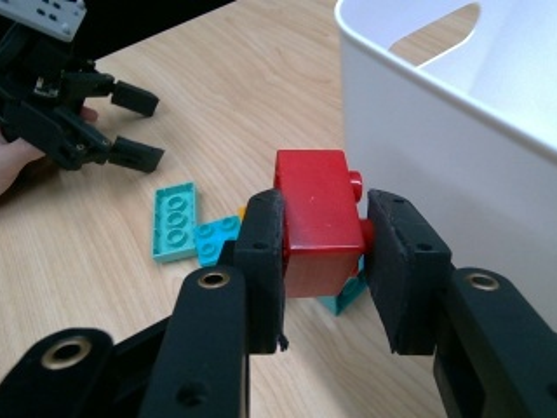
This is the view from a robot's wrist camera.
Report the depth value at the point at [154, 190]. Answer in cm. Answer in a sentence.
The depth is 32.1 cm.
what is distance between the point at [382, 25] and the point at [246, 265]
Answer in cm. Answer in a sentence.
It's about 16.5 cm.
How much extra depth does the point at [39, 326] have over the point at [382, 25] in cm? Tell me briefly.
Roughly 6.8 cm farther from the camera.
